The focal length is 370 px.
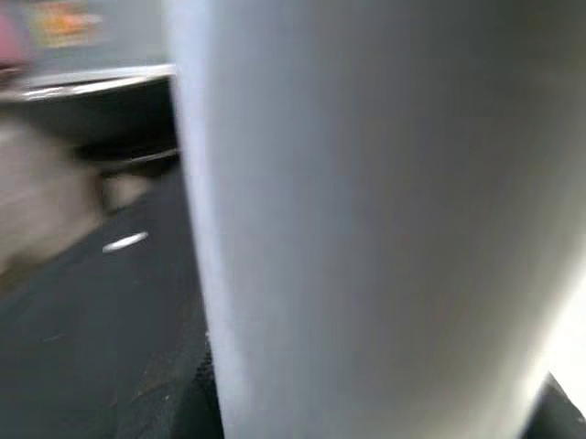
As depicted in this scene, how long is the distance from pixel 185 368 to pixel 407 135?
5.5 cm

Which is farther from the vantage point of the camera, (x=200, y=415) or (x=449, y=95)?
(x=200, y=415)

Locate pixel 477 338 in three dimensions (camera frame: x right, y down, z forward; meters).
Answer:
(0.028, 0.019, 0.056)

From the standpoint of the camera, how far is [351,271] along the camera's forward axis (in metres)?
0.052

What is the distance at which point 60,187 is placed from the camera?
85.5 centimetres

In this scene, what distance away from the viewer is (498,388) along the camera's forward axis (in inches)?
2.45

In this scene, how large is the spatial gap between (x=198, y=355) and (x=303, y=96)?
50 millimetres

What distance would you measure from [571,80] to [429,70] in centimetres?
1.7

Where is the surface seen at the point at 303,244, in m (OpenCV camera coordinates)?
(0.002, 0.004, 0.052)

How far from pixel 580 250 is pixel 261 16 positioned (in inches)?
2.23

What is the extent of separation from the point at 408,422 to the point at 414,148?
0.156 ft

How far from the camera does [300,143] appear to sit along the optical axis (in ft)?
0.156

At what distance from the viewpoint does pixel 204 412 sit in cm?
6.5

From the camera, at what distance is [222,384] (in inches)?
2.65

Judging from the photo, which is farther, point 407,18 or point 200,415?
point 200,415

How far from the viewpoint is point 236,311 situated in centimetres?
6.1

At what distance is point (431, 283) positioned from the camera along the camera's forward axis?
0.052 metres

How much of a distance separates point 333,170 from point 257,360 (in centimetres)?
3.5

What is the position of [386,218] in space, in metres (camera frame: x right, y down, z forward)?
(0.012, 0.001, 0.049)

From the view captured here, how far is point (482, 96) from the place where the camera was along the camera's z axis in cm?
4.3
